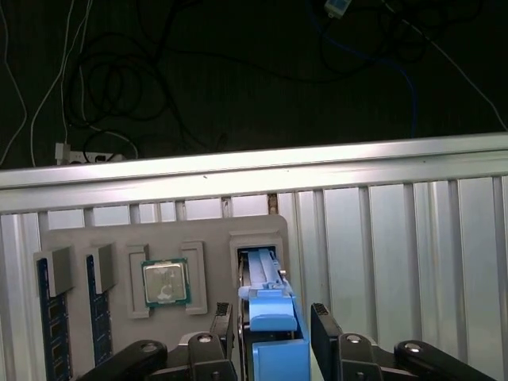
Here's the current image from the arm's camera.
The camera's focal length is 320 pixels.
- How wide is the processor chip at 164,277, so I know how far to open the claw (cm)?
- approximately 3.3 centimeters
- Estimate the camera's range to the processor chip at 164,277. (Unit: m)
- approximately 0.250 meters
